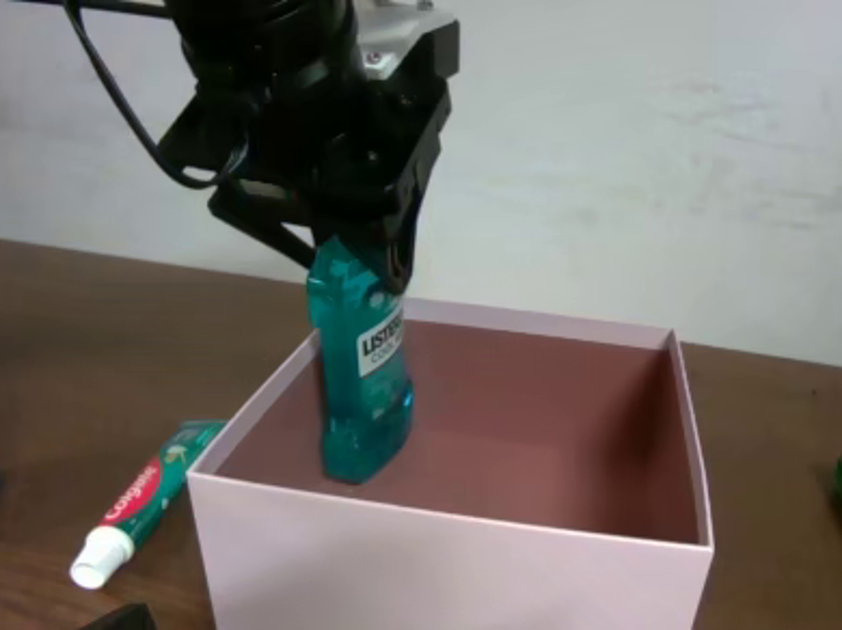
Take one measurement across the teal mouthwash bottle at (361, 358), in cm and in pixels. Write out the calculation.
Real size: about 4.4 cm
Opposite edges: (322, 362), (402, 355)
Size in pixels = sqrt((402 - 322)^2 + (362 - 355)^2) = 80 px
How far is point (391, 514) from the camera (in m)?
0.245
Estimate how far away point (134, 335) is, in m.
0.559
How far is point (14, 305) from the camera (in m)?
0.594
